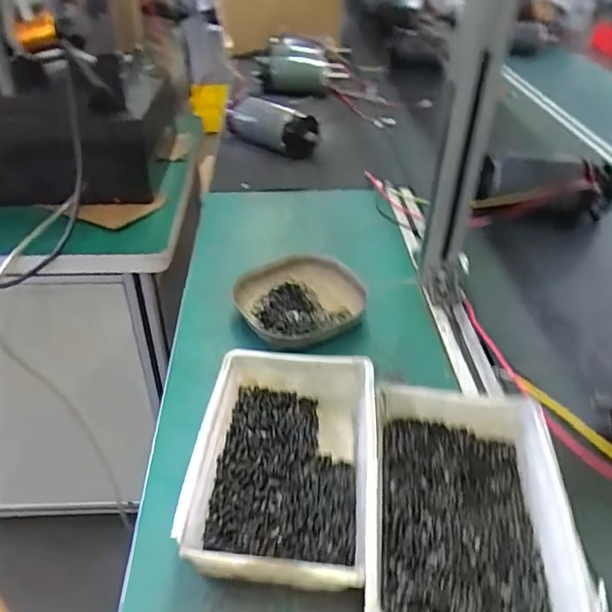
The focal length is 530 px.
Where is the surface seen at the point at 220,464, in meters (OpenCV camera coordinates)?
(-0.071, 0.132, 0.443)

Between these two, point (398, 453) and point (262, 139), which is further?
point (262, 139)

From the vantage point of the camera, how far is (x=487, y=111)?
53.6 centimetres

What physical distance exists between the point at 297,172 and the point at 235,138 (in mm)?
138

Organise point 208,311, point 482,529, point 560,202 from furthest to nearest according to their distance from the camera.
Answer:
point 560,202 > point 208,311 > point 482,529

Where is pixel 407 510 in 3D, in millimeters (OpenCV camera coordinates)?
(78, 156, 406)

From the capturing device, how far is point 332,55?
1436 mm

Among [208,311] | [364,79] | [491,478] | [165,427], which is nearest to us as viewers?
[491,478]

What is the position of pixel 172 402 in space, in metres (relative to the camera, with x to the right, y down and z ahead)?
(-0.131, 0.095, 0.523)

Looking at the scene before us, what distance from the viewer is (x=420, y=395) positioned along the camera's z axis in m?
0.469

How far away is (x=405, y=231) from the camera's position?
0.785 metres

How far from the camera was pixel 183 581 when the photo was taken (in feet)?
1.261

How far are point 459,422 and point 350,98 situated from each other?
1.013 metres

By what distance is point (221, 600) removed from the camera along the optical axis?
37.5cm

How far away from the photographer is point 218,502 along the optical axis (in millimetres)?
415

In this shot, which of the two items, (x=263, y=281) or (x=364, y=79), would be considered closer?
(x=263, y=281)

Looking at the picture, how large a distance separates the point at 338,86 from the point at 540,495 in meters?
1.081

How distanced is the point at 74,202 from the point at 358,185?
445 millimetres

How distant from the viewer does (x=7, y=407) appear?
851 mm

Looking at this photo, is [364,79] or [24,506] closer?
[24,506]

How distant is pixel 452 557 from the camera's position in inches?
15.15

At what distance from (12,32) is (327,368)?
1.733ft

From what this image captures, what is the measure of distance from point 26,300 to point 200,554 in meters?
0.541
